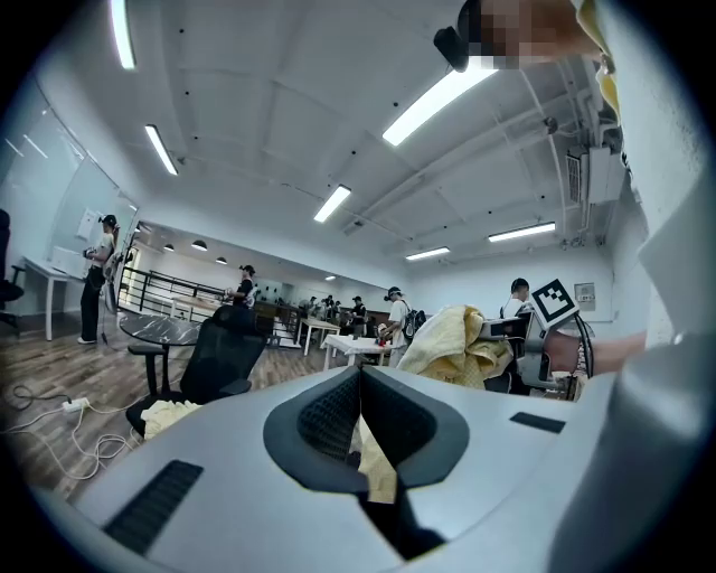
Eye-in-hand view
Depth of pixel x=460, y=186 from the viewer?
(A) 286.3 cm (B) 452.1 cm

A

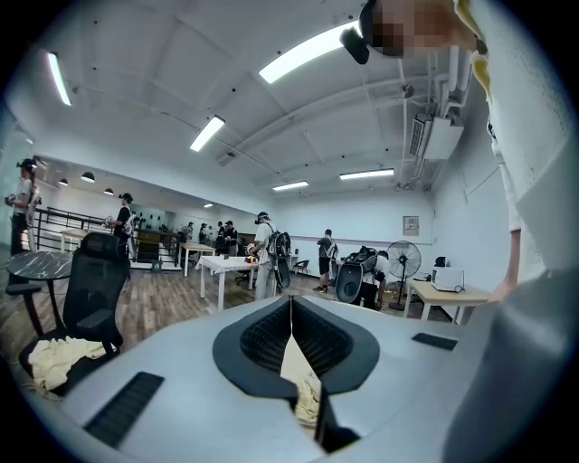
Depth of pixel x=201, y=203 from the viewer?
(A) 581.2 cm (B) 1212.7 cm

A

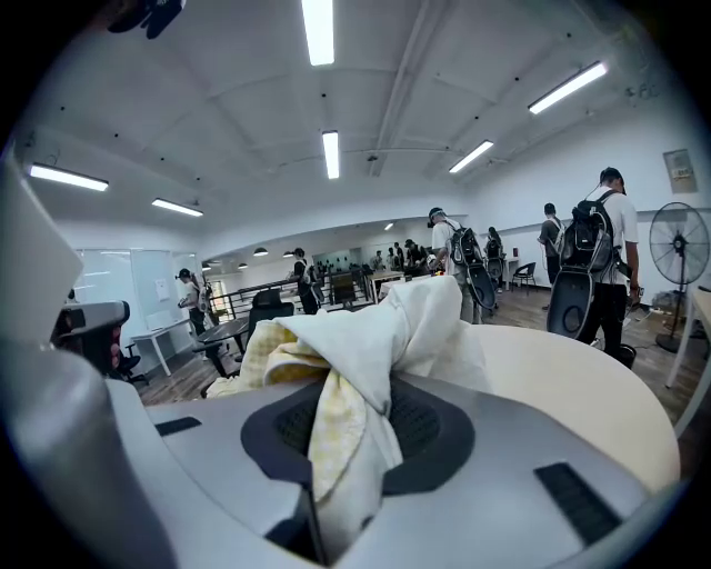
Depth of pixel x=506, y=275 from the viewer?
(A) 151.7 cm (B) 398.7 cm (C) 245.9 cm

B

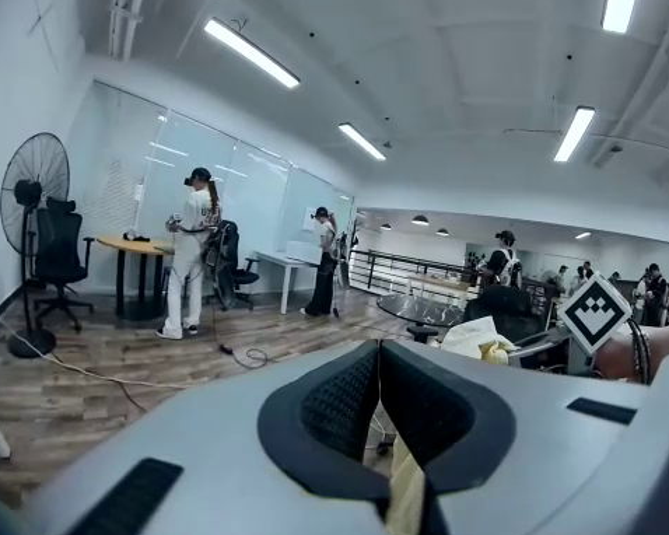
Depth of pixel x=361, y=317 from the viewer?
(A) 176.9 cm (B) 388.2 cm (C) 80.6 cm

B

